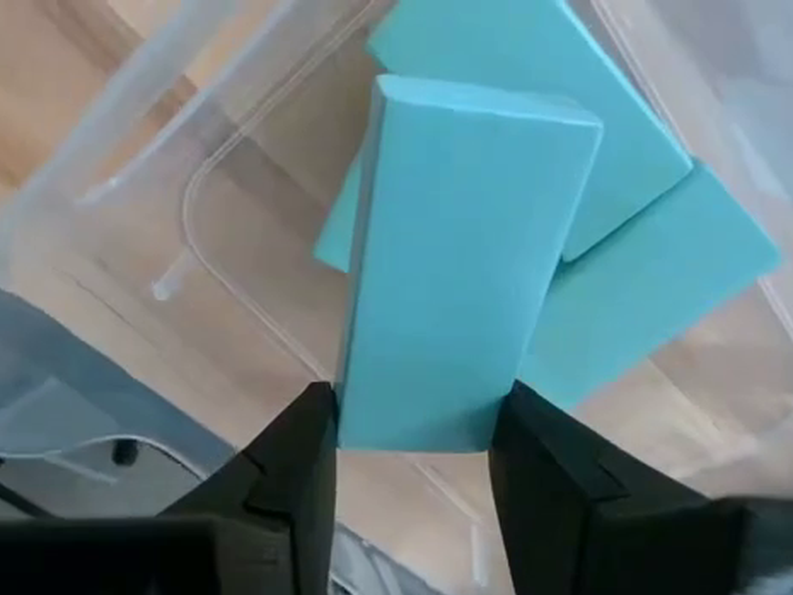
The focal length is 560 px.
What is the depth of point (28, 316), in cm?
17.9
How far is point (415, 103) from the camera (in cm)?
6.9
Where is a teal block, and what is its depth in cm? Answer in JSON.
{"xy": [478, 152], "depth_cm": 7.2}
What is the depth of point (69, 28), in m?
0.13
